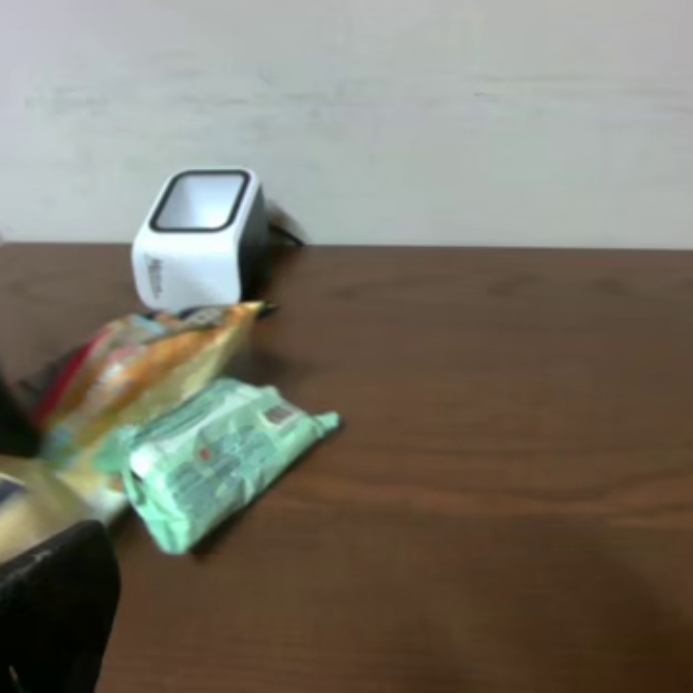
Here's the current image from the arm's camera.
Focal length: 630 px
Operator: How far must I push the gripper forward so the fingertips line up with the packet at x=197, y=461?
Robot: 18.2 cm ahead.
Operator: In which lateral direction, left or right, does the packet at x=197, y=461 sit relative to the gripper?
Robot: I'm going with left.
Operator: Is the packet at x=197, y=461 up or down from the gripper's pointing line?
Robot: Move the gripper down.
